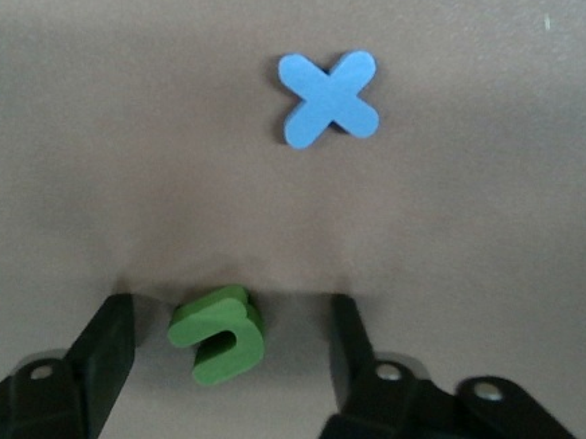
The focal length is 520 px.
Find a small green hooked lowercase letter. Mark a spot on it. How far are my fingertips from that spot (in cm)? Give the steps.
Where the fingertips would meet: at (230, 340), depth ≈ 16.4 cm
Small green hooked lowercase letter: at (222, 322), depth ≈ 14.3 cm
Forward = object depth - fingertip depth = 14.3 - 16.4 = -2.1 cm
Right of the fingertips ≈ -0.1 cm
Down from the fingertips ≈ -1.3 cm
Distance = sqrt(forward^2 + right^2 + down^2) = sqrt((-2.1)^2 + (-0.1)^2 + (-1.3)^2) = 2.5 cm
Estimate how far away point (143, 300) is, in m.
0.151
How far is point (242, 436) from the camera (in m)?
0.161
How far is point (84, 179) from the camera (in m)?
0.142
